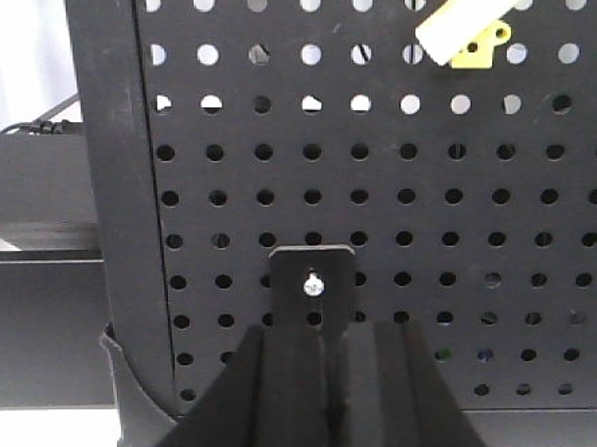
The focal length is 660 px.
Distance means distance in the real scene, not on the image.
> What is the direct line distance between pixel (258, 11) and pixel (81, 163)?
approx. 12.3cm
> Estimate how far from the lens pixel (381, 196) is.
approx. 22.0cm
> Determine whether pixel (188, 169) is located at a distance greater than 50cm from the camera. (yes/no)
no
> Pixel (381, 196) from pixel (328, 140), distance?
approx. 2.6cm
